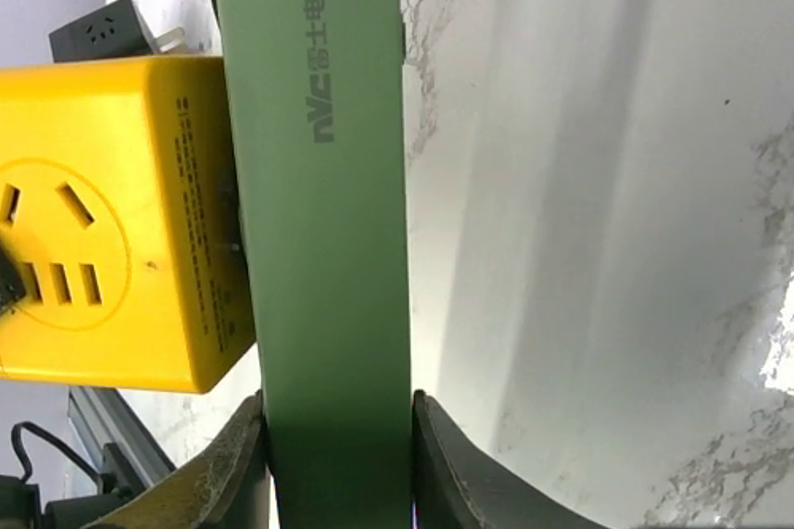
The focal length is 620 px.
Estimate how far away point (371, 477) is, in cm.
12.3
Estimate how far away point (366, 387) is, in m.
0.116
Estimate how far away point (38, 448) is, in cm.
73.7
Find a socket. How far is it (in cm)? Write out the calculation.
Pixel: (167, 227)
Opposite edges: (44, 68), (70, 382)
Span in the image = √((70 - 44)² + (382 - 68)²) = 315 px
Physical span ≈ 5.6 cm
Depth = focal length × physical span / span in the image = 620 × 5.6 / 315 = 11.0 cm
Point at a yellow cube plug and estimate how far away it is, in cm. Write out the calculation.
Pixel: (56, 227)
Opposite edges: (39, 68), (76, 383)
Span in the image = √((76 - 39)² + (383 - 68)²) = 317 px
Physical span ≈ 5.6 cm
Depth = focal length × physical span / span in the image = 620 × 5.6 / 317 = 11.0 cm
